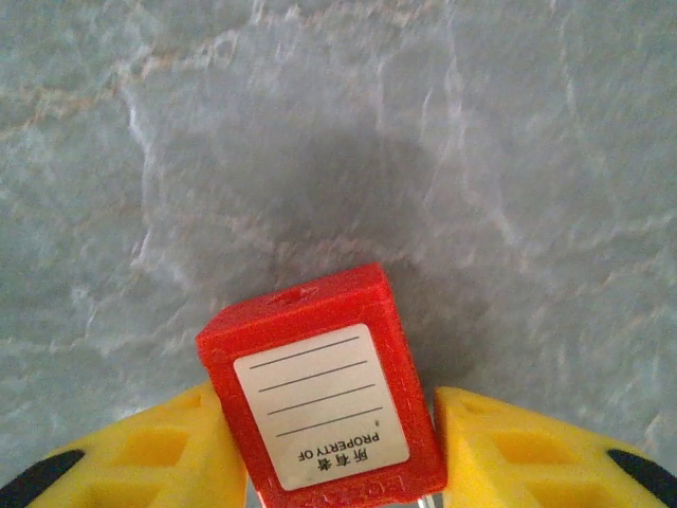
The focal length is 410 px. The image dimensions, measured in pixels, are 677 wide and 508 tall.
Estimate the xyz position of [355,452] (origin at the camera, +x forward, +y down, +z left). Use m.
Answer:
(0.080, 0.039, -0.003)

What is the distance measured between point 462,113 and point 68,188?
0.090 meters

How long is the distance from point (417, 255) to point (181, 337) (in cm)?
6.0

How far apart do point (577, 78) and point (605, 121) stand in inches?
0.44

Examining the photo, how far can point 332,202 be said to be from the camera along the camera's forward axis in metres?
0.093

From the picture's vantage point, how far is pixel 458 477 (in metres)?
0.070

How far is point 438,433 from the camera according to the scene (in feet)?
0.278

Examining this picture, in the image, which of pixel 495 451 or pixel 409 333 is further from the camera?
pixel 409 333

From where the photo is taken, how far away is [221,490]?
64 mm

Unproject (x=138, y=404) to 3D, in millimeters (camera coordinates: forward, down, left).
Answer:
(104, 39, 52)

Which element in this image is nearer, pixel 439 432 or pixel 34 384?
pixel 439 432

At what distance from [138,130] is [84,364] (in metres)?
0.059

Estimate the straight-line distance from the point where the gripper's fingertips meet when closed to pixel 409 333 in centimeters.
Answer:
2.2

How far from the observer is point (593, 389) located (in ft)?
0.327

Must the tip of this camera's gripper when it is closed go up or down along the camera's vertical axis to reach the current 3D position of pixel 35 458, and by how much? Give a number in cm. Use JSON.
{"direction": "down", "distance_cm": 1.9}

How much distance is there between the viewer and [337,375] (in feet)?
0.254

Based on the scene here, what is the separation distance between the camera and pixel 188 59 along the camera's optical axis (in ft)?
0.290

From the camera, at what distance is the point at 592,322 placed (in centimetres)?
9.7

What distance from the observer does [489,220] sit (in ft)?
0.305

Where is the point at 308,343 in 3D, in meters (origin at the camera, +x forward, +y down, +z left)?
(0.077, 0.017, 0.006)

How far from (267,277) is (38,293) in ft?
0.184

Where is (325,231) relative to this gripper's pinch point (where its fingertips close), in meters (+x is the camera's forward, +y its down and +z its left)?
(0.001, -0.040, 0.004)

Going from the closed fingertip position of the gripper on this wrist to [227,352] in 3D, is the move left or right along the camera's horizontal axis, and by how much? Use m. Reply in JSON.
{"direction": "left", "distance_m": 0.022}

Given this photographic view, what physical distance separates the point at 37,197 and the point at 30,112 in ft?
0.062

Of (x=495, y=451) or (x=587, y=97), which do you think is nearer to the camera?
(x=495, y=451)
